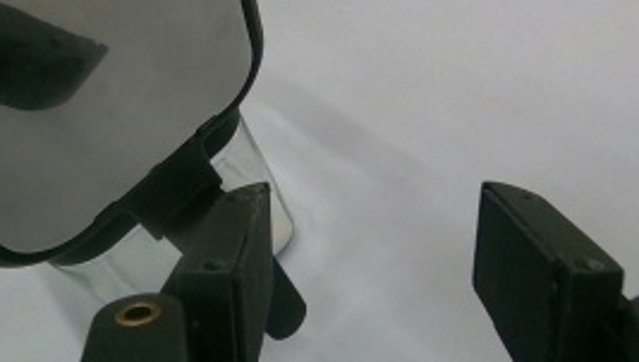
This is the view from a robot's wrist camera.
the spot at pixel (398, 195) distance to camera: 21.2 centimeters.
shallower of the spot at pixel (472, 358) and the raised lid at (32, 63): The raised lid at (32, 63).
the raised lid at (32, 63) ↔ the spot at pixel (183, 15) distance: 2.8 centimeters.
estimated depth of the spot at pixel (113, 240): 13.8 centimeters.
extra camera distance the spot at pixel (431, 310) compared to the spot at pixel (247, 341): 10.6 centimeters.
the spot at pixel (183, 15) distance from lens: 9.7 centimeters.
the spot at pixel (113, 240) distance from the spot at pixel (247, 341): 7.8 centimeters.
